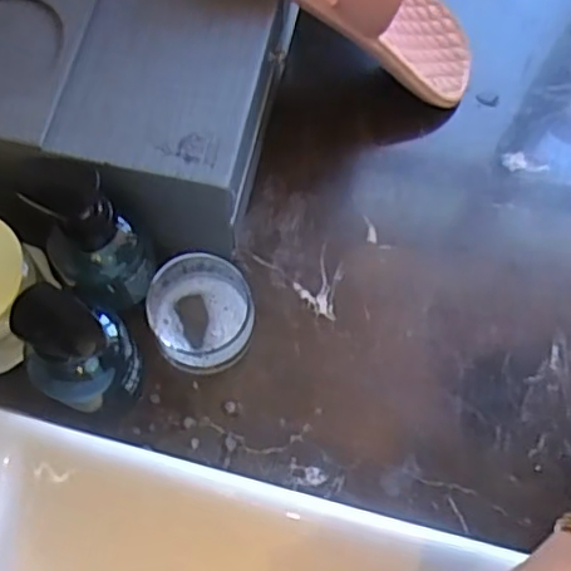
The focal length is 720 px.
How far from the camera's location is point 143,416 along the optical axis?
1.692ft

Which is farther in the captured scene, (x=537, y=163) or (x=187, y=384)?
(x=537, y=163)

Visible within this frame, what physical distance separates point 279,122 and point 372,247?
131mm

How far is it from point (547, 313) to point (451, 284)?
0.232 ft

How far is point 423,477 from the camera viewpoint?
512mm

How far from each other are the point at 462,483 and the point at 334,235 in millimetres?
198

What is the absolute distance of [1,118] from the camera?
1.412ft

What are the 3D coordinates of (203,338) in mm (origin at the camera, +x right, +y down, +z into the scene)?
(-59, 37, 514)

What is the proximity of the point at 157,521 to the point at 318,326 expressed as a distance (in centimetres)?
20.6

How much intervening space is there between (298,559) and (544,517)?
203mm

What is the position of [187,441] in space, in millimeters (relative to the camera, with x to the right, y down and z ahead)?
(-70, 109, 511)

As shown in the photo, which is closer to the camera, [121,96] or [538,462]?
[121,96]

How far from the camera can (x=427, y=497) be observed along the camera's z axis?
50.8 cm

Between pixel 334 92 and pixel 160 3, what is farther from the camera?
pixel 334 92

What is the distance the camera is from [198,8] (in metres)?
0.484

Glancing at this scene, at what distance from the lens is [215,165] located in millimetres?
437

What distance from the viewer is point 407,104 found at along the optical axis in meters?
0.611

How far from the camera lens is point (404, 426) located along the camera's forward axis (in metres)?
0.524

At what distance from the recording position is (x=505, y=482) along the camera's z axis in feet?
1.689

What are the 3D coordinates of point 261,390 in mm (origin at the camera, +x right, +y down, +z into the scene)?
(-18, 75, 526)

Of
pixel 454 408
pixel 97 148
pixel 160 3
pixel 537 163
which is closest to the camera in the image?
pixel 97 148

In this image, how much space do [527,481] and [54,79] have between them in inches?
16.19

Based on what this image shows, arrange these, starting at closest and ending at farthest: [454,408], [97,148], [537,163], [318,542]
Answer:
[318,542]
[97,148]
[454,408]
[537,163]
